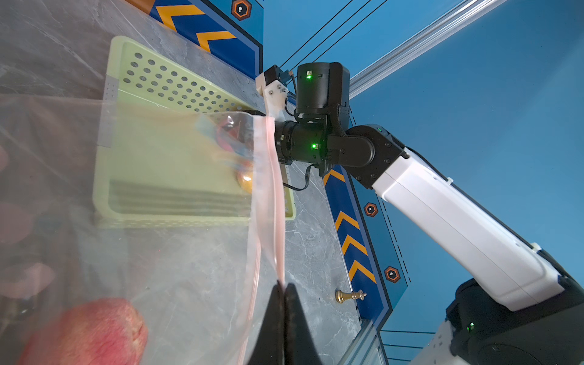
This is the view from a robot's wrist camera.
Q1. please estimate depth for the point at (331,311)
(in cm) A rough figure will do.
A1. approx. 52 cm

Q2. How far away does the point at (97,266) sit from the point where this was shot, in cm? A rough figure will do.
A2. approx. 22 cm

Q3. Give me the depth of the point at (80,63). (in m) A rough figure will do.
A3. approx. 0.27 m

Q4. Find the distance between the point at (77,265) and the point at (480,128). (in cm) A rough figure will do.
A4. approx. 83 cm

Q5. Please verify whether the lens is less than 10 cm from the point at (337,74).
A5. no

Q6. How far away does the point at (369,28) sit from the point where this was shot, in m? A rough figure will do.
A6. approx. 0.57 m

